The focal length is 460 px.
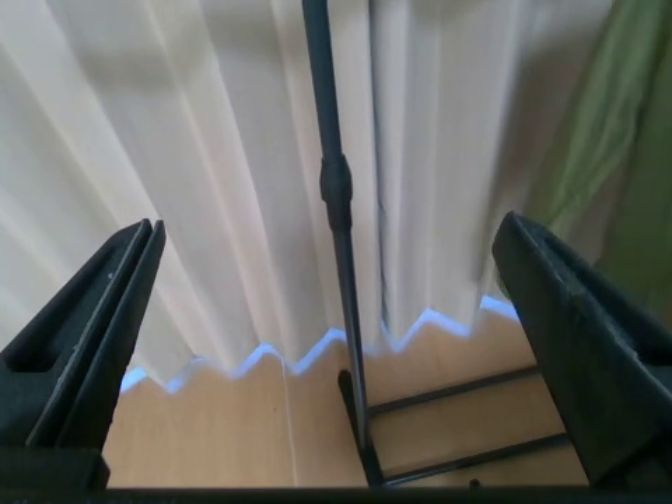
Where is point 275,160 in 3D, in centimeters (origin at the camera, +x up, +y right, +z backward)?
(15.9, -10.8, -78.1)

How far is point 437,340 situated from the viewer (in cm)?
125.5

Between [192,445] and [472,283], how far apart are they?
80.6 cm

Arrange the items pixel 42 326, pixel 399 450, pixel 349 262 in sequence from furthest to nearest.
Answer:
pixel 399 450, pixel 349 262, pixel 42 326

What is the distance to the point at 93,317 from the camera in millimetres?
102

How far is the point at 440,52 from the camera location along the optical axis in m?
0.706

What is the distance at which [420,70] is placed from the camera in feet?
2.295

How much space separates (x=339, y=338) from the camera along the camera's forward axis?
127.3cm

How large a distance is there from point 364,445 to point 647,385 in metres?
1.024

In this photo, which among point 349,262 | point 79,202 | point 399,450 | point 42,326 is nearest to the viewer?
point 42,326

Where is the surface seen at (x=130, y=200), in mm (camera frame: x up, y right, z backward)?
(90, -362, -768)

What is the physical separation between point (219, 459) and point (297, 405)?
23.5 centimetres

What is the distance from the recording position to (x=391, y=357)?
1238 millimetres

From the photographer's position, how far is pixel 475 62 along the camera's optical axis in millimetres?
714

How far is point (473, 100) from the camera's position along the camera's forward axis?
2.495 feet

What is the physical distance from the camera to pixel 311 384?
1.206 meters

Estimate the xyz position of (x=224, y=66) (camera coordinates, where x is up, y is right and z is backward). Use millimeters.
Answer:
(255, -154, -611)

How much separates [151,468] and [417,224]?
2.901 ft

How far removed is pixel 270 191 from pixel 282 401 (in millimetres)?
626

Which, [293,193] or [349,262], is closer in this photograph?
[349,262]

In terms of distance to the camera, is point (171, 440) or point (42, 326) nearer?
point (42, 326)

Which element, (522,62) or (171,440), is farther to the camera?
(171,440)

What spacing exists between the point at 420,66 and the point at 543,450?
34.52 inches
